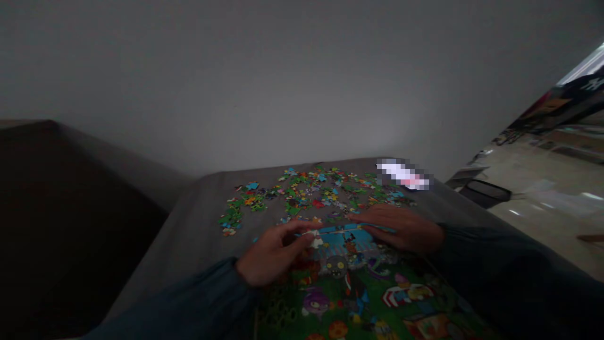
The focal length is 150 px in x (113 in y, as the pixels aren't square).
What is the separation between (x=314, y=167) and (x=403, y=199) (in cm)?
27.3

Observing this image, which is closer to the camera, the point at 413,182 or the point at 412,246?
the point at 412,246

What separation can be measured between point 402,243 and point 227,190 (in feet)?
1.28

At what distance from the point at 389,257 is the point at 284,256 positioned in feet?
0.63

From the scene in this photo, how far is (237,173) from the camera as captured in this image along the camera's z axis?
1.538 feet

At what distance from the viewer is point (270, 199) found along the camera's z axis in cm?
36.9

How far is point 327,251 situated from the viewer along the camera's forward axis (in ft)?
0.87

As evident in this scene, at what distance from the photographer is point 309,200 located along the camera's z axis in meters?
0.37

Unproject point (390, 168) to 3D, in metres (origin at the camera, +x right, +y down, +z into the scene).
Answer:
(0.272, -0.011, 0.487)

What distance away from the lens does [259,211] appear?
0.34 metres

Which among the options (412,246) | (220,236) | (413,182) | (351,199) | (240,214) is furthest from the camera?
(413,182)

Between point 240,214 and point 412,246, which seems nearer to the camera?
point 412,246

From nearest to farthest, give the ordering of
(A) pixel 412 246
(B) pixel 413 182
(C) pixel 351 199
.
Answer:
(A) pixel 412 246, (C) pixel 351 199, (B) pixel 413 182

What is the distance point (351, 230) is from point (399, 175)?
11.84 inches

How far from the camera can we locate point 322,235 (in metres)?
0.29

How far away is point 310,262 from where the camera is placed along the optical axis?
0.817 ft

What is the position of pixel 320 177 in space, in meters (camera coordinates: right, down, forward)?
(0.042, 0.026, 0.455)

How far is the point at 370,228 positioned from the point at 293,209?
168 mm

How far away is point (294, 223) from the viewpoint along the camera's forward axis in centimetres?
22.8

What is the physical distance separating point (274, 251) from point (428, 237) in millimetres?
204

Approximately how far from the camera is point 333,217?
13.03 inches

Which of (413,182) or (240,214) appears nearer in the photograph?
(240,214)

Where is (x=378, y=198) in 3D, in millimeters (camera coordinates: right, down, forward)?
(184, 93, 385)
